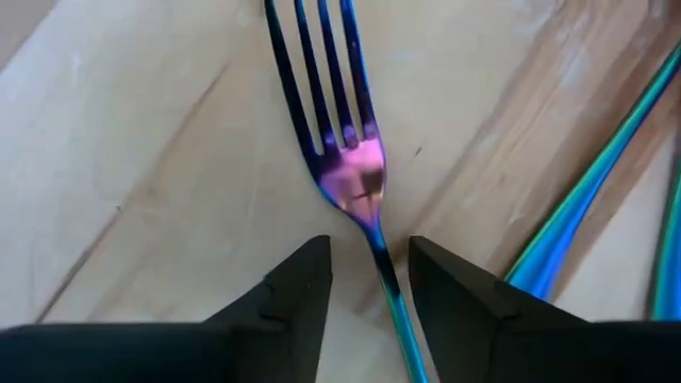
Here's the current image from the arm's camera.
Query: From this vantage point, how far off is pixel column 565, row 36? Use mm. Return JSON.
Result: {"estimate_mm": 112}
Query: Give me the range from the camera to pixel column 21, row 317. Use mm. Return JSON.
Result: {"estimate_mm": 106}
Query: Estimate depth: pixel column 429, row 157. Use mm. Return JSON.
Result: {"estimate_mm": 110}
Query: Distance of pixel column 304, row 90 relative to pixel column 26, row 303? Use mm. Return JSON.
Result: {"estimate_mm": 109}
